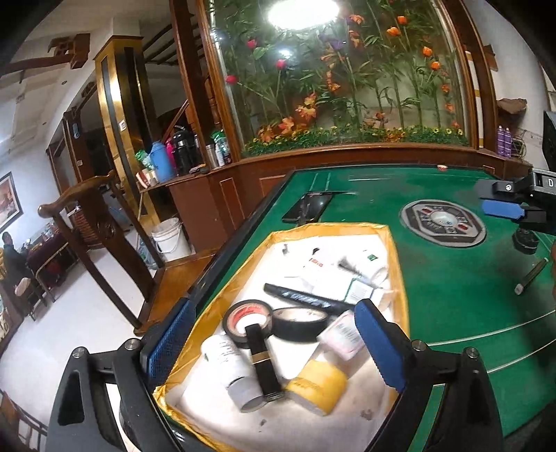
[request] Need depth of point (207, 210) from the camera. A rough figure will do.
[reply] 62 in.
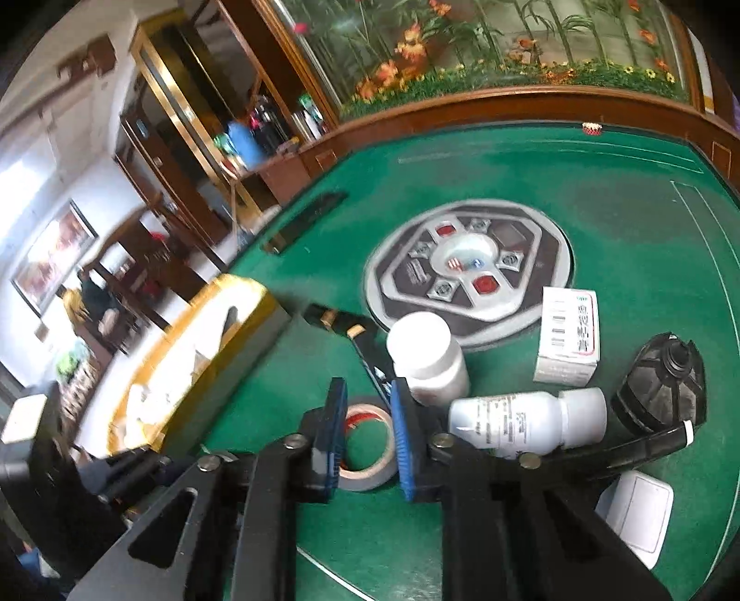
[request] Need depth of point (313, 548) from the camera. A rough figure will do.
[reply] 5 in.
